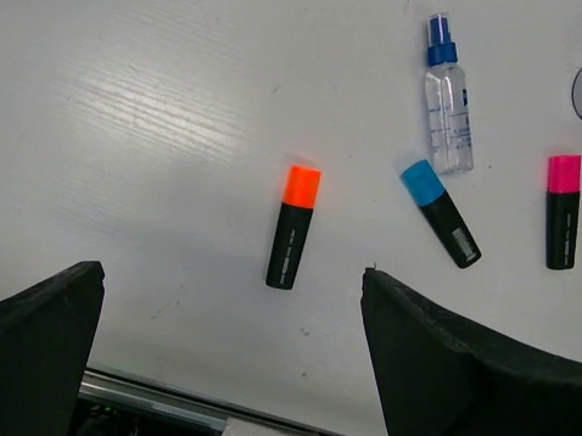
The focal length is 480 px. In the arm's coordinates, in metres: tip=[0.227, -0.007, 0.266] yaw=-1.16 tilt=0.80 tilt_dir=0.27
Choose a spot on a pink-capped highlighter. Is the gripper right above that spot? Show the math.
Pink-capped highlighter: at (563, 196)
Going straight down, the gripper lands at: (199, 212)
Gap right in the image ~ 0.322 m
Gap up in the image ~ 0.016 m
Image right, in the arm's axes = (cos(yaw), sin(yaw)) = (cos(-1.16), sin(-1.16)) = (0.399, -0.917)
Image up, in the arm's axes = (-sin(yaw), cos(yaw)) = (0.917, 0.399)
Move = gap right * image right + gap up * image up = 0.322 * (0.399, -0.917) + 0.016 * (0.917, 0.399) = (0.143, -0.289) m
Goal = tip + move = (0.227, -0.007) + (0.143, -0.289) = (0.370, -0.296) m
Length of the move = sqrt(0.143**2 + (-0.289)**2) = 0.322 m
Lined up (within 0.02 m)? 0.322 >= 0.02, so no
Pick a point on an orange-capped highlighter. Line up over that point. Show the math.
Orange-capped highlighter: at (298, 205)
Going straight down, the gripper lands at: (199, 212)
Gap right in the image ~ 0.081 m
Gap up in the image ~ 0.007 m
Image right, in the arm's axes = (cos(yaw), sin(yaw)) = (cos(-1.16), sin(-1.16)) = (0.399, -0.917)
Image up, in the arm's axes = (-sin(yaw), cos(yaw)) = (0.917, 0.399)
Move = gap right * image right + gap up * image up = 0.081 * (0.399, -0.917) + 0.007 * (0.917, 0.399) = (0.039, -0.071) m
Goal = tip + move = (0.227, -0.007) + (0.039, -0.071) = (0.266, -0.078) m
Length of the move = sqrt(0.039**2 + (-0.071)**2) = 0.081 m
Lined up already (within 0.02 m)? 0.081 >= 0.02, so no
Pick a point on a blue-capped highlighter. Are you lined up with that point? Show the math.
Blue-capped highlighter: at (431, 196)
Going straight down, the gripper lands at: (199, 212)
Gap right in the image ~ 0.196 m
Gap up in the image ~ 0.015 m
Image right, in the arm's axes = (cos(yaw), sin(yaw)) = (cos(-1.16), sin(-1.16)) = (0.399, -0.917)
Image up, in the arm's axes = (-sin(yaw), cos(yaw)) = (0.917, 0.399)
Move = gap right * image right + gap up * image up = 0.196 * (0.399, -0.917) + 0.015 * (0.917, 0.399) = (0.092, -0.174) m
Goal = tip + move = (0.227, -0.007) + (0.092, -0.174) = (0.319, -0.181) m
Length of the move = sqrt(0.092**2 + (-0.174)**2) = 0.197 m
Lined up (within 0.02 m)? 0.197 >= 0.02, so no
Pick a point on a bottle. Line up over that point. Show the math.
Bottle: at (445, 80)
Going straight down, the gripper lands at: (199, 212)
Gap right in the image ~ 0.197 m
Gap up in the image ~ 0.110 m
Image right, in the arm's axes = (cos(yaw), sin(yaw)) = (cos(-1.16), sin(-1.16)) = (0.399, -0.917)
Image up, in the arm's axes = (-sin(yaw), cos(yaw)) = (0.917, 0.399)
Move = gap right * image right + gap up * image up = 0.197 * (0.399, -0.917) + 0.110 * (0.917, 0.399) = (0.179, -0.137) m
Goal = tip + move = (0.227, -0.007) + (0.179, -0.137) = (0.406, -0.144) m
Length of the move = sqrt(0.179**2 + (-0.137)**2) = 0.225 m
Lined up already (within 0.02 m)? 0.225 >= 0.02, so no
